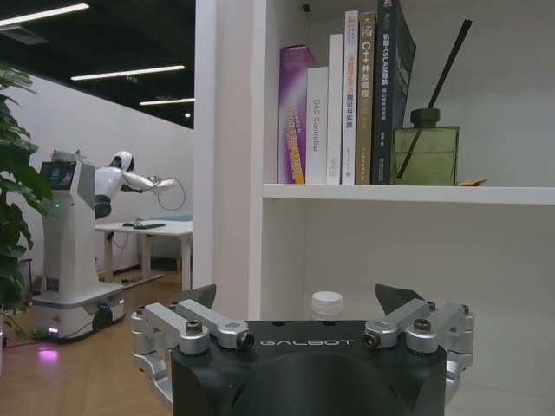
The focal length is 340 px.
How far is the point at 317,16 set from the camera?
628 millimetres

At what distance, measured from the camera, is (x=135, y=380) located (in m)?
1.889

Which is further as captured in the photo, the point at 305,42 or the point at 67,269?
the point at 67,269

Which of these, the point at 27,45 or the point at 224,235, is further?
the point at 27,45

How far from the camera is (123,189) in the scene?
2887 millimetres

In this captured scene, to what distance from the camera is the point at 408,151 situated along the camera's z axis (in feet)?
1.634

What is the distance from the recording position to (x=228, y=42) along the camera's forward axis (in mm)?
716

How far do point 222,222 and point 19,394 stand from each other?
1.822 meters

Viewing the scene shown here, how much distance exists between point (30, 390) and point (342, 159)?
7.091 ft

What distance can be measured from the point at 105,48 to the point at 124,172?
15.561ft

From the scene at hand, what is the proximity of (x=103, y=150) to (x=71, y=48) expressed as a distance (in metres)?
3.267

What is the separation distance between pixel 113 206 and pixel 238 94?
3621mm

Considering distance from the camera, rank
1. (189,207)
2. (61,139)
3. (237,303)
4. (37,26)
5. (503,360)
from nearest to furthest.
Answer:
(503,360), (237,303), (61,139), (189,207), (37,26)

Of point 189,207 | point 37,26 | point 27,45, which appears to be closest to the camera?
point 189,207

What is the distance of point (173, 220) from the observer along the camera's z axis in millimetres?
4141

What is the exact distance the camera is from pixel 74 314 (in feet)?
7.486

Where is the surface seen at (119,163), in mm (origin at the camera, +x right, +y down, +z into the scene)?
(-1331, -411, 2846)

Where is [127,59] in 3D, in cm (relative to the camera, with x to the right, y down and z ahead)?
(-280.8, -286.8, 633.5)

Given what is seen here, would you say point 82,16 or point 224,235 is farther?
point 82,16

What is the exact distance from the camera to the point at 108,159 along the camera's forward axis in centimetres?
399.6

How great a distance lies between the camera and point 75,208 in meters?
2.308

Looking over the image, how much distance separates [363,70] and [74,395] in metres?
2.076

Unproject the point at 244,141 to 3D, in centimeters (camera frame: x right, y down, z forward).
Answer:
(-6.9, -14.8, 71.3)
